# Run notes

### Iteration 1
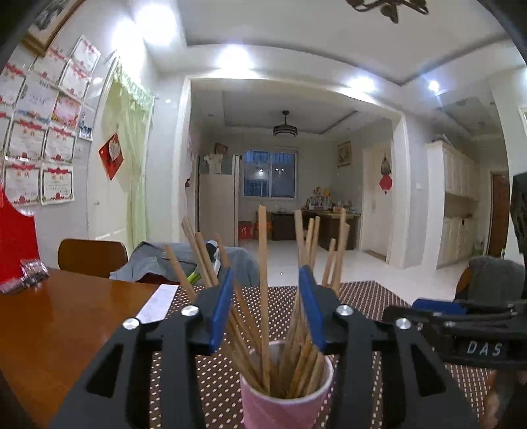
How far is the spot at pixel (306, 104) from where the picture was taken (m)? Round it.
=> 3.1

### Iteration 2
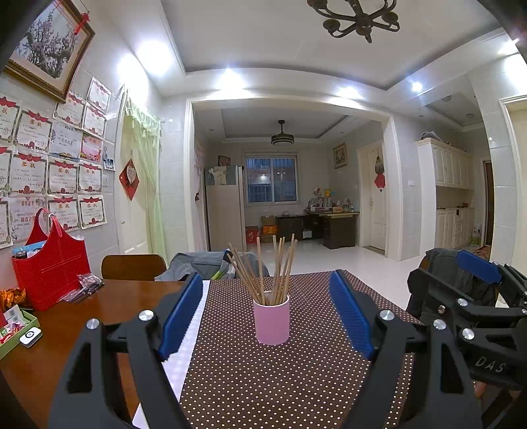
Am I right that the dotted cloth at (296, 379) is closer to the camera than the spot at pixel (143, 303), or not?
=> yes
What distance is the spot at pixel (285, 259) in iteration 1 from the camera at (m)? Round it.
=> 3.2
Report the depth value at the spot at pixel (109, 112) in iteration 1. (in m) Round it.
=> 1.1
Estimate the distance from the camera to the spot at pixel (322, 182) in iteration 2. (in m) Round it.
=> 5.3
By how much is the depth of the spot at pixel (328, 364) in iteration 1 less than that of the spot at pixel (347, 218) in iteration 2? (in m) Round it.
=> 3.8
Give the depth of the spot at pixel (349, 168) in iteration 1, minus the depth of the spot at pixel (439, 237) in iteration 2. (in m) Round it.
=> 1.6
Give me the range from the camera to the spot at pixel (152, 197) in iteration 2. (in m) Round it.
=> 2.1
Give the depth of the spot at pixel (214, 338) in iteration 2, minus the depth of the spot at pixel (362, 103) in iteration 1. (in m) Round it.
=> -1.9
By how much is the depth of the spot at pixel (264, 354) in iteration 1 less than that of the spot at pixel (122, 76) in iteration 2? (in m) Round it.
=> 0.9
